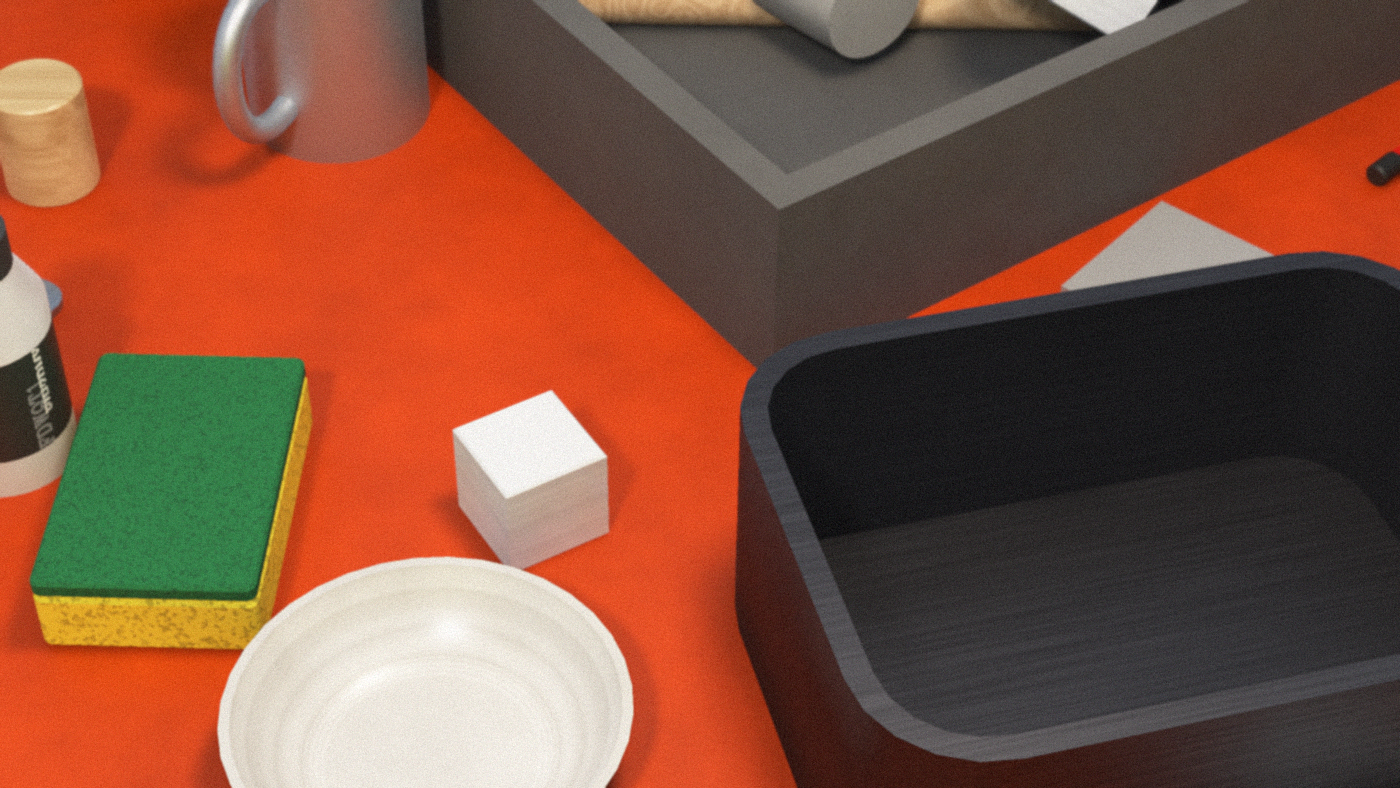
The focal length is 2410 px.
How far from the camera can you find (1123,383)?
0.751 metres

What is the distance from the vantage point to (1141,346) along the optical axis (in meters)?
0.741

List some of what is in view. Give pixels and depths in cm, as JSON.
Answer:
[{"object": "sponge", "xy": [174, 502], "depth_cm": 73.6}, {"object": "cylinder", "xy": [46, 134], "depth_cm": 86.5}]

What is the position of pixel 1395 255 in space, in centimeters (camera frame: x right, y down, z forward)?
(25.2, -5.0, 87.4)

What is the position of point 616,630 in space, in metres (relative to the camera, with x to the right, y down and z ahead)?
(-0.026, 0.072, 0.737)

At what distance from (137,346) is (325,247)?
0.263 ft

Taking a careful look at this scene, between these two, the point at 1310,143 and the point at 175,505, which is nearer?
the point at 175,505

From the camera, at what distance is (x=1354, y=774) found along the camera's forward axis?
64.1 centimetres

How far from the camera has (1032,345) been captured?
729 mm

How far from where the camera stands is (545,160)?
900mm

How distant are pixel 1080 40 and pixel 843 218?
221mm

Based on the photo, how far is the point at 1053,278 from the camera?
86.3cm

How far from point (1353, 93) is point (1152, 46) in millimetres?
138

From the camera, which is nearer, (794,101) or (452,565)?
(452,565)

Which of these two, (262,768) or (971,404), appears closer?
(262,768)

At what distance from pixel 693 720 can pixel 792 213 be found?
17.0cm

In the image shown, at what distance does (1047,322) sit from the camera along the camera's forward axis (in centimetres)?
72.4

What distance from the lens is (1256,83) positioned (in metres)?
0.894
